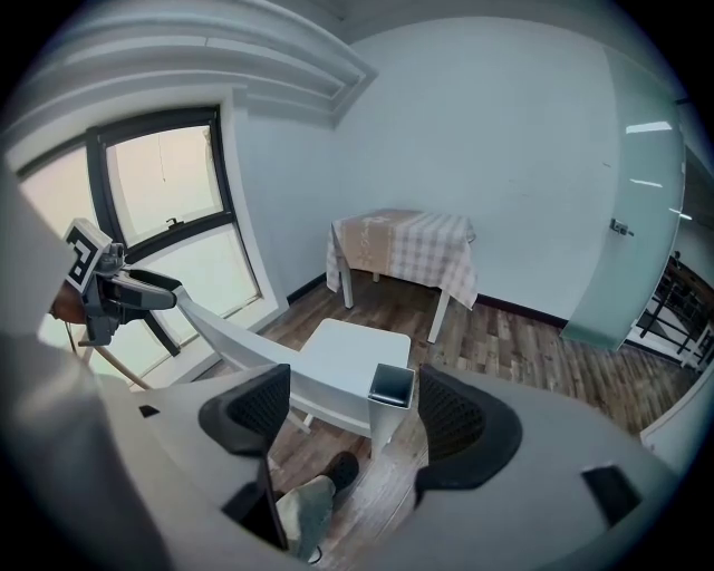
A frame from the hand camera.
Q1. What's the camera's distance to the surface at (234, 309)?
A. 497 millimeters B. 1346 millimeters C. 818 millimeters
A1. B

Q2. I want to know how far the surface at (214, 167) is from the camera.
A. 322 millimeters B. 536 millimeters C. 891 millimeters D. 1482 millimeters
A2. C

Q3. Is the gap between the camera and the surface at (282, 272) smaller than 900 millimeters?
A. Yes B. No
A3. B

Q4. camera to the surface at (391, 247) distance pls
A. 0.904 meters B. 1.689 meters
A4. A

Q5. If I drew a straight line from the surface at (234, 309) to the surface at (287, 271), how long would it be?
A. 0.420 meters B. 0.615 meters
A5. B

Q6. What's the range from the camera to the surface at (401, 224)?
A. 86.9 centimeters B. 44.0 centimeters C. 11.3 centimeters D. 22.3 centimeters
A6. A

